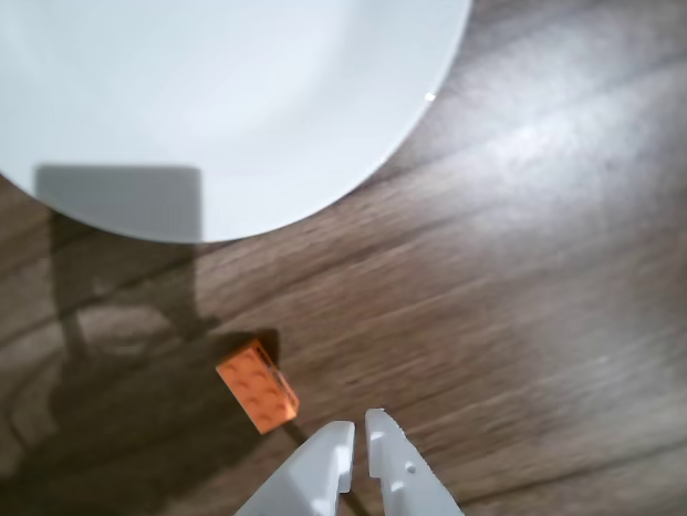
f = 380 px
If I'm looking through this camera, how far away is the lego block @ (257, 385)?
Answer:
15.2 centimeters
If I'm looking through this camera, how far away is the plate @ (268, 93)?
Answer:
15.3 centimeters
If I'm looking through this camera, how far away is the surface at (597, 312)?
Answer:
17.1 centimeters
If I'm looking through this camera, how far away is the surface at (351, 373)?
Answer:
16.9 centimeters
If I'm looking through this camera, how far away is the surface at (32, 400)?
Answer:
16.5 centimeters
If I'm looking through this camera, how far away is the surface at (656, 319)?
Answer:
17.3 centimeters
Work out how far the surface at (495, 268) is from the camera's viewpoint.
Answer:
16.8 centimeters
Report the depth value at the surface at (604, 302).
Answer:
17.1 centimeters
